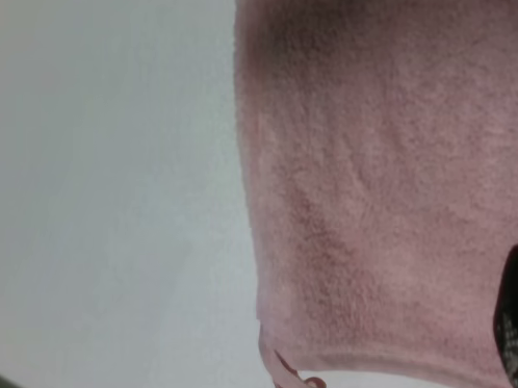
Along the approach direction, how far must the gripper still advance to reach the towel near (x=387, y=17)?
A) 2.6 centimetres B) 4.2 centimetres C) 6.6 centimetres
C
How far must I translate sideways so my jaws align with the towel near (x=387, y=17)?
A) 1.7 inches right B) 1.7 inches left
A
